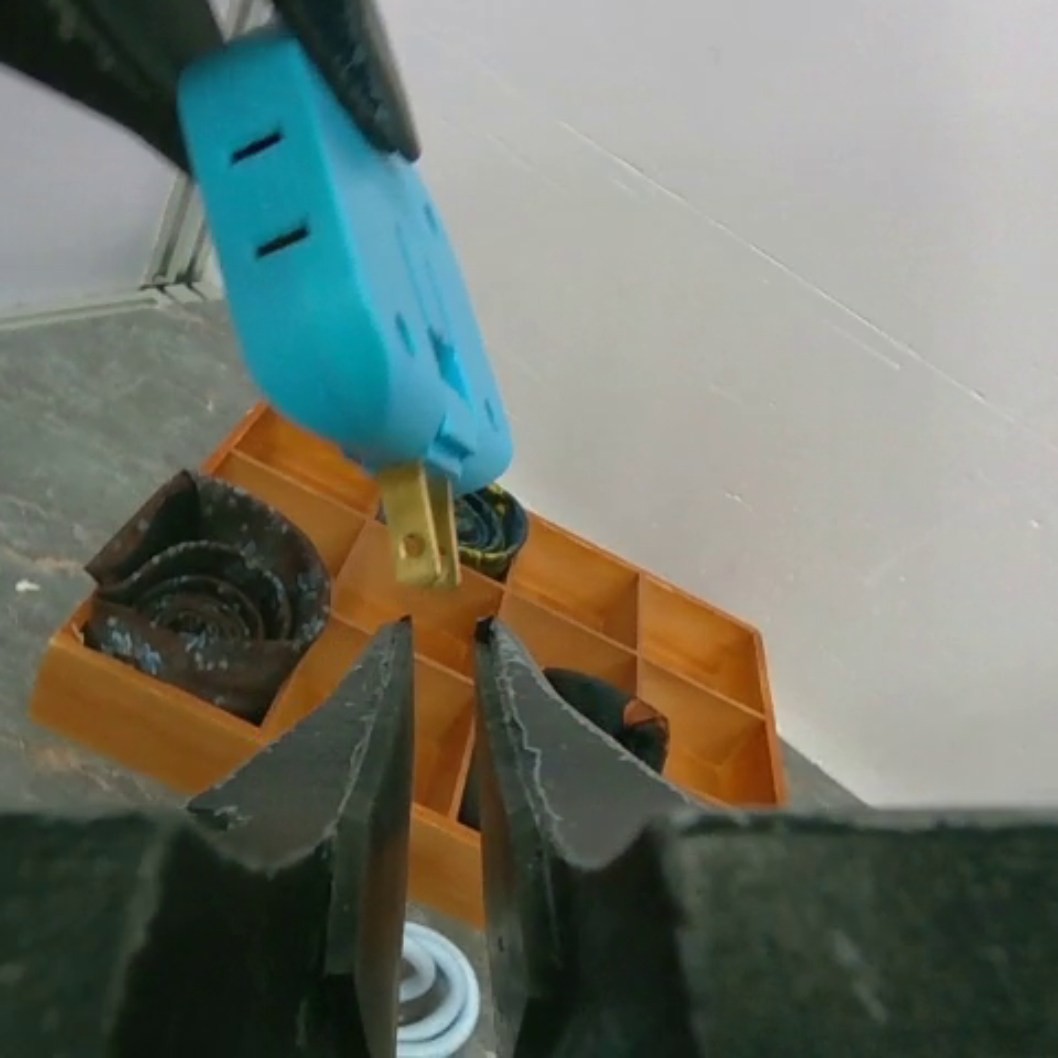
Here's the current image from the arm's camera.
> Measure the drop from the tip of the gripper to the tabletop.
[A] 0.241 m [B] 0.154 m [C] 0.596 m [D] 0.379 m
[A]
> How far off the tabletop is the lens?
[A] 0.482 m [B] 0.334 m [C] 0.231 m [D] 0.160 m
[B]
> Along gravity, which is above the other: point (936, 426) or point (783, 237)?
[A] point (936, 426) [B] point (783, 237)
[B]
